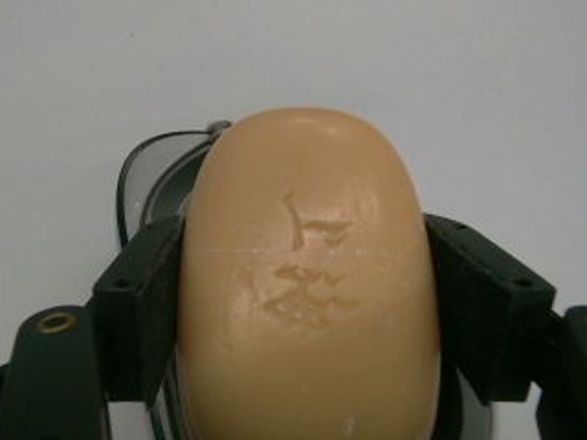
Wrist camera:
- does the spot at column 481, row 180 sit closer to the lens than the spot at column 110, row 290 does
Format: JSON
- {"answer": false}
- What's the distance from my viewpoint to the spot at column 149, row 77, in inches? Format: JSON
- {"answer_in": 8.6}
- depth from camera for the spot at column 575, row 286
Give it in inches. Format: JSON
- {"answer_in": 7.0}
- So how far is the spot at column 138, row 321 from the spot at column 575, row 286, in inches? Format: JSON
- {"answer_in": 7.2}
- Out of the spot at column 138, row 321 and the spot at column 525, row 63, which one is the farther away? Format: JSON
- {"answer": "spot at column 525, row 63"}
